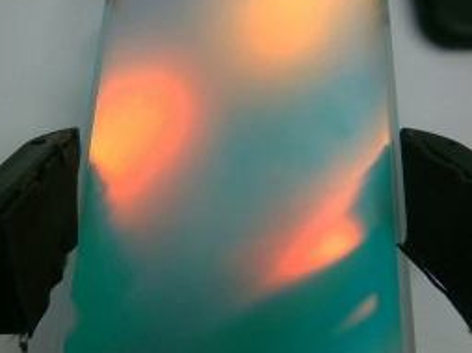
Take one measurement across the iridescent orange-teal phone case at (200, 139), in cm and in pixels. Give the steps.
Real span ≈ 6.3 cm
Edge pixels: (90, 139), (396, 139)
Apparent span = 396 - 90 = 306 px
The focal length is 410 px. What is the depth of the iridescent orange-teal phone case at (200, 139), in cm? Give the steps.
Distance from the camera = focal length * real span / apparent span = 410 * 6.3 / 306 = 8.4 cm
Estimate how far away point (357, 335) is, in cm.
7.8
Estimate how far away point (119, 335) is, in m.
0.075
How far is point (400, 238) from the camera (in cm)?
7.9
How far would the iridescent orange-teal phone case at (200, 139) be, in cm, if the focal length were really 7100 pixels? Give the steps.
Distance from the camera = focal length * real span / apparent span = 7100 * 6.3 / 306 = 146.2 cm
